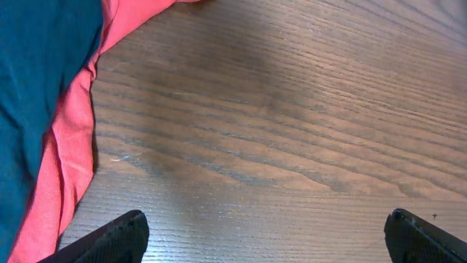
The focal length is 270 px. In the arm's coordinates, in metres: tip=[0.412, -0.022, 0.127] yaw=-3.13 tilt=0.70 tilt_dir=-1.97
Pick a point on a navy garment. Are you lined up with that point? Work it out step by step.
Navy garment: at (50, 6)
Spot straight below the gripper: (213, 195)
Error right in the picture ≈ -0.116 m
Error up in the picture ≈ 0.123 m
Picture right, in the arm's axes = (cos(yaw), sin(yaw)) = (cos(-3.13), sin(-3.13)) = (-1.000, -0.012)
Picture up, in the arm's axes = (-sin(yaw), cos(yaw)) = (0.012, -1.000)
Move = error right × picture right + error up × picture up = -0.116 × (-1.000, -0.012) + 0.123 × (0.012, -1.000) = (0.117, -0.122) m
New position = tip + move = (0.412, -0.022) + (0.117, -0.122) = (0.529, -0.144) m
Distance to move = √(0.117² + (-0.122)²) = 0.169 m
Lined up (within 0.02 m)? 0.169 ≥ 0.02, so no
